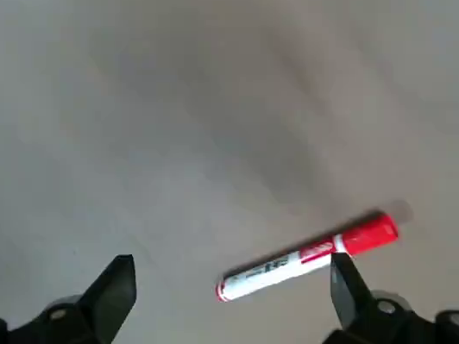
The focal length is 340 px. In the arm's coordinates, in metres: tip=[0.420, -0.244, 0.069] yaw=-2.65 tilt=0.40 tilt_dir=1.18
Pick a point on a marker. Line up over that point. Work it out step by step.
Marker: at (376, 232)
Going straight down, the gripper lands at: (273, 186)
Error right in the image: about 0.065 m
Error up in the image: about -0.017 m
Image right, in the arm's axes = (cos(yaw), sin(yaw)) = (cos(-2.65), sin(-2.65)) = (-0.882, -0.472)
Image up, in the arm's axes = (-sin(yaw), cos(yaw)) = (0.472, -0.882)
Move = error right * image right + error up * image up = 0.065 * (-0.882, -0.472) + (-0.017) * (0.472, -0.882) = (-0.065, -0.016) m
Goal = tip + move = (0.420, -0.244) + (-0.065, -0.016) = (0.355, -0.260) m
Distance to move = sqrt((-0.065)^2 + (-0.016)^2) = 0.067 m
Already lined up (within 0.02 m)? 0.067 >= 0.02, so no
